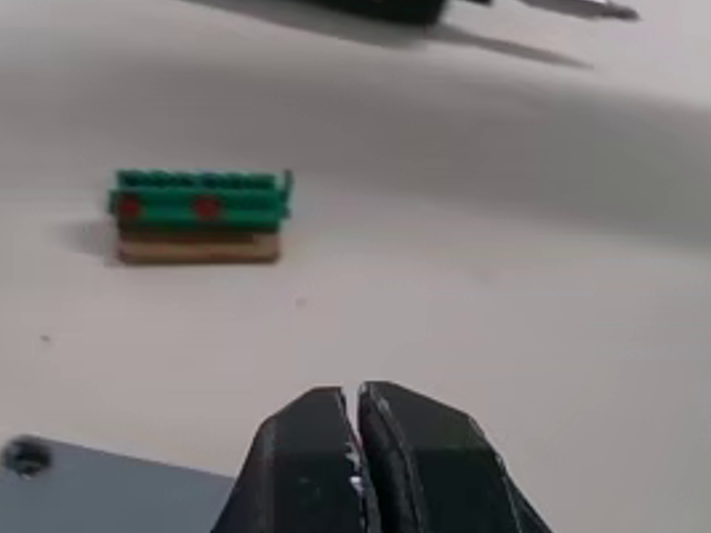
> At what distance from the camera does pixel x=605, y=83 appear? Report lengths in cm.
40.4
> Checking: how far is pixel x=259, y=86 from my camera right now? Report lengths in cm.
35.5
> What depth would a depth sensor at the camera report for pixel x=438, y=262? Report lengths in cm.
30.7
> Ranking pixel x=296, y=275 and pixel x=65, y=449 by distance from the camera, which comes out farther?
pixel x=296, y=275
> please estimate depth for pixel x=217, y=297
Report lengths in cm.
27.9
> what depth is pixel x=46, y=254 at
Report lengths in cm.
27.8
